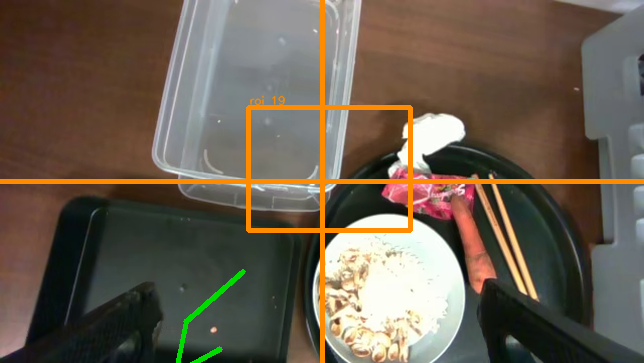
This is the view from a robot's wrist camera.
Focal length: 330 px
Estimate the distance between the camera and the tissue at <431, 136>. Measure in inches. 16.2 inches
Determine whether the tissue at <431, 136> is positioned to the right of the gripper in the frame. yep
